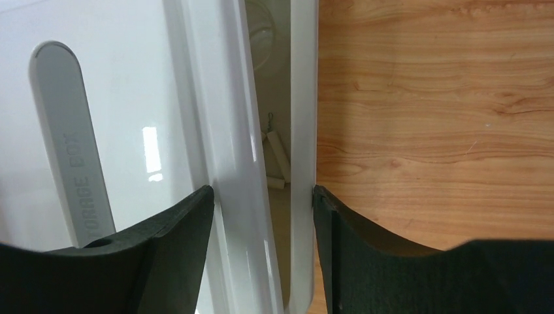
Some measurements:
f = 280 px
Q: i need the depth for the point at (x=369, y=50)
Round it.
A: around 26 cm
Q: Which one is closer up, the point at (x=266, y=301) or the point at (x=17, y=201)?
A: the point at (x=266, y=301)
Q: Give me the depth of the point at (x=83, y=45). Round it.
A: around 15 cm
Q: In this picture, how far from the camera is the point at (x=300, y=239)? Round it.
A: around 16 cm
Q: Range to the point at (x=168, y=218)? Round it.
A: around 10 cm
